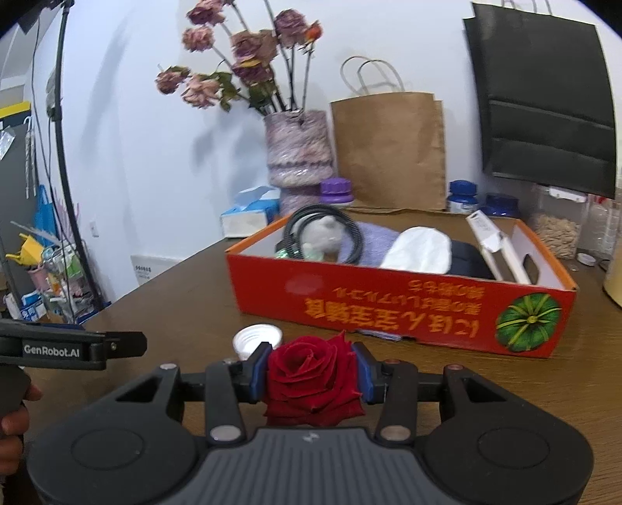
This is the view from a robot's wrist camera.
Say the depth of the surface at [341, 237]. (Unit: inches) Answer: The camera is 12.9 in from the surface at [341, 237].
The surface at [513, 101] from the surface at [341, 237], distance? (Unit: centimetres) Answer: It comes to 35.7 cm.
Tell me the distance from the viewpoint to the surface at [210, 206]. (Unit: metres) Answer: It's 0.779 m away.
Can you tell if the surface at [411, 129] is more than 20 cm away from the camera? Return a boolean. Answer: true
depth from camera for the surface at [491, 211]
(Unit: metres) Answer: Somewhere near 0.434 m.
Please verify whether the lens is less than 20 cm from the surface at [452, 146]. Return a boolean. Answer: false
